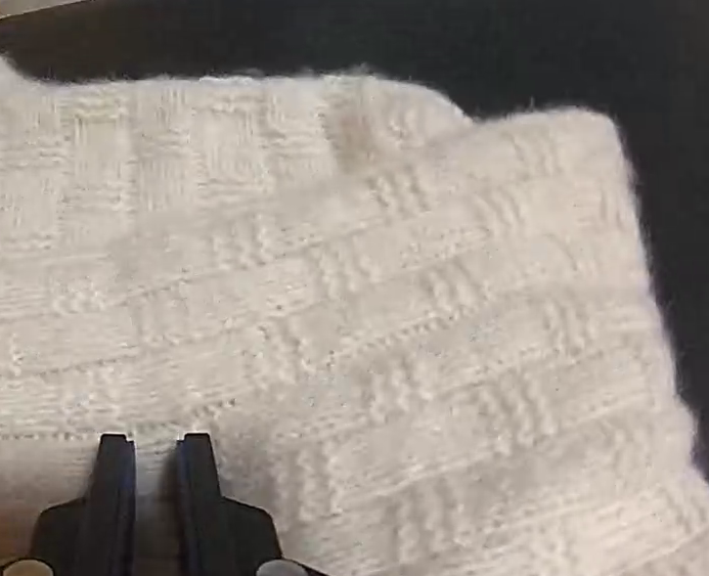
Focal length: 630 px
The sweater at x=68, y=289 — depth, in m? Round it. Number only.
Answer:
0.14
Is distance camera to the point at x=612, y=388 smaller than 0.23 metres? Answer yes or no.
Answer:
yes
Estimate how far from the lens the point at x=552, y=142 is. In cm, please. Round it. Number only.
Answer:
16
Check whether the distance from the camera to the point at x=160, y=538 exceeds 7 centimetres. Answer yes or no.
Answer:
yes
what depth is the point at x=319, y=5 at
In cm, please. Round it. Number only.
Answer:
26
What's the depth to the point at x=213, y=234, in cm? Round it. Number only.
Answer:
15
